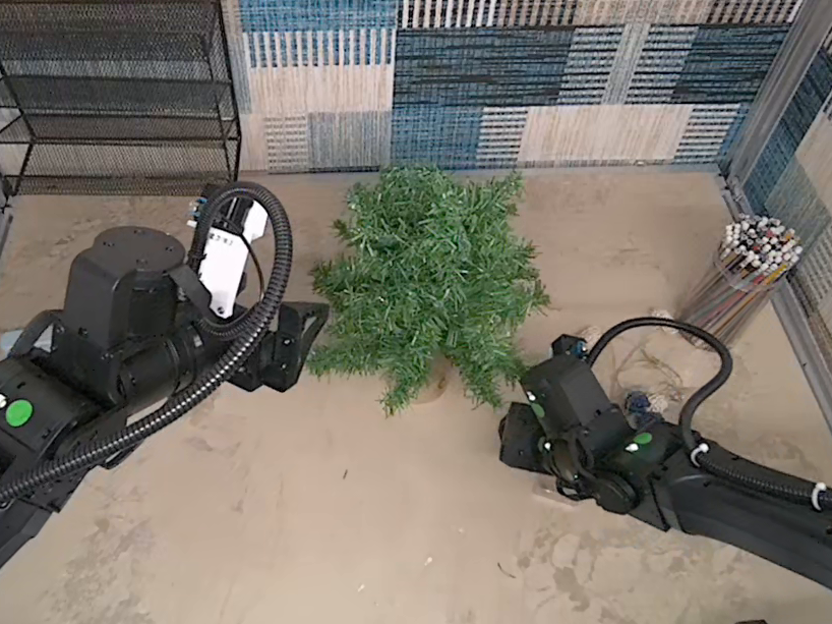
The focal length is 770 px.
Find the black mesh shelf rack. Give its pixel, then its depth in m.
(52, 66), 1.105 m
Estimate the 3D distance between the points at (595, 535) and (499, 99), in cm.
63.1
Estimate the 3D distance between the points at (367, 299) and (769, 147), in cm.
79.0
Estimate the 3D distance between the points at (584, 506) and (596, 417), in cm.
25.5
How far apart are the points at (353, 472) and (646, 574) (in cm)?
34.2
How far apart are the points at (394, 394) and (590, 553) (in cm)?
31.0
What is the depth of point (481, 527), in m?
0.882
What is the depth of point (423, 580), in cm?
84.4
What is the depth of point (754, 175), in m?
1.240
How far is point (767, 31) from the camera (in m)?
1.083
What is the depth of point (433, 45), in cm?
110.4
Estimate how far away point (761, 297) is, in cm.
94.0
